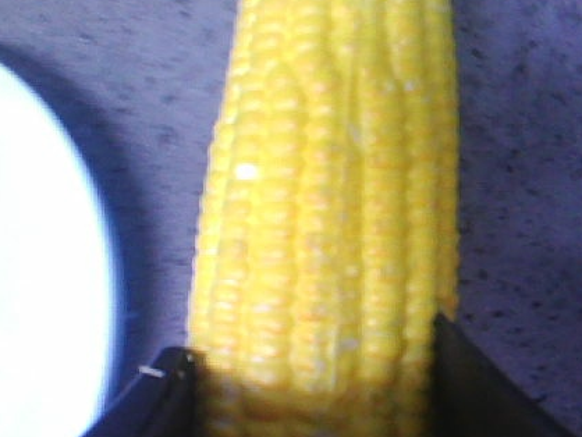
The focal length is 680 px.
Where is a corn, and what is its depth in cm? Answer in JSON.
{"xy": [330, 226], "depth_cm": 10.6}
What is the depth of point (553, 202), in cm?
17.9
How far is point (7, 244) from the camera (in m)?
0.22
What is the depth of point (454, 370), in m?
0.10
